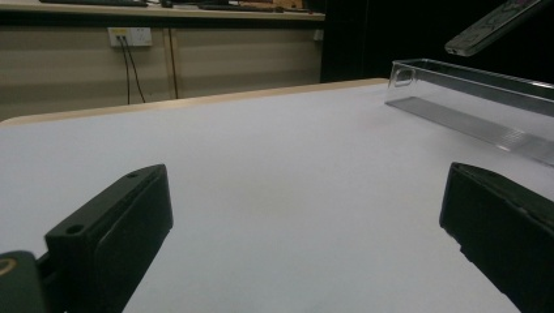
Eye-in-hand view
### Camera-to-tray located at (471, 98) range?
Approximately 38.6 centimetres.

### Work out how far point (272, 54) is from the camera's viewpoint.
Approximately 172.3 centimetres.

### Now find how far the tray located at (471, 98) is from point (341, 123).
Approximately 17.7 centimetres.

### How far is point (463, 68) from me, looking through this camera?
Approximately 46.9 centimetres.

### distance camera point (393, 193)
Approximately 26.9 centimetres.

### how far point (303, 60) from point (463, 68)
Approximately 149.1 centimetres.

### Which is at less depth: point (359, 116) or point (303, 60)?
Point (359, 116).

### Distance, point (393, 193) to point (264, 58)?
Approximately 158.0 centimetres.

